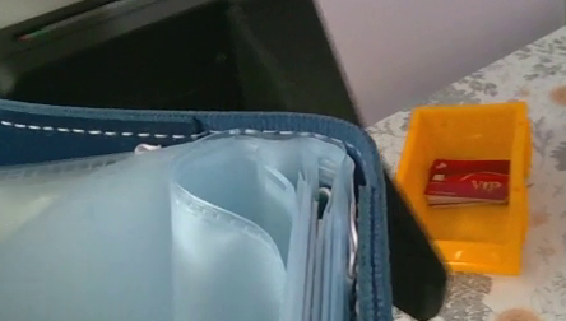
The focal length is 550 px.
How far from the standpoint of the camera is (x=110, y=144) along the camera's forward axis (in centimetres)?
10.9

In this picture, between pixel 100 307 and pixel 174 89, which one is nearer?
pixel 100 307

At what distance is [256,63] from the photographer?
0.121 meters

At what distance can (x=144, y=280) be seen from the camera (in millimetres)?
105

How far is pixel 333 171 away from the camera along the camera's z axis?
0.309 feet

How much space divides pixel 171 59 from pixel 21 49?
0.030 meters

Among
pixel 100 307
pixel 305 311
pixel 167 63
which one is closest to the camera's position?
pixel 305 311

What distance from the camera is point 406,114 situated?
2.388 feet

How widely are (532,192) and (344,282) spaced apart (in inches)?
21.38

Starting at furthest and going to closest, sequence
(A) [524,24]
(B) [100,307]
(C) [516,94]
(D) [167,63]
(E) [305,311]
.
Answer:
(A) [524,24], (C) [516,94], (D) [167,63], (B) [100,307], (E) [305,311]

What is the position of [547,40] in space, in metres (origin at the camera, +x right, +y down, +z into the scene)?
(0.363, -0.165, 0.738)

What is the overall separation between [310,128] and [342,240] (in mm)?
23

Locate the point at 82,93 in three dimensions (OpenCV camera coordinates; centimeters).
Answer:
(-4.2, -1.4, 12.0)

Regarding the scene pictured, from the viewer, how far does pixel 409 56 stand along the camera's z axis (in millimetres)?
746

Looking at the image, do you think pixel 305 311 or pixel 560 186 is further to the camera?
pixel 560 186

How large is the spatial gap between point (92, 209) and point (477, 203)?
523mm

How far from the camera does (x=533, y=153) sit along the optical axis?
0.598m

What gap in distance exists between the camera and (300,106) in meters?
0.114

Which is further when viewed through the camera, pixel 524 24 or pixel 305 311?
pixel 524 24

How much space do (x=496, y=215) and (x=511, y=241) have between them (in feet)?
0.280

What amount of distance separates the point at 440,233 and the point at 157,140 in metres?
0.499

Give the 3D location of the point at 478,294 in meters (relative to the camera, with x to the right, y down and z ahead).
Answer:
(0.185, 0.126, 0.495)

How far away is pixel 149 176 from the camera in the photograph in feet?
0.337
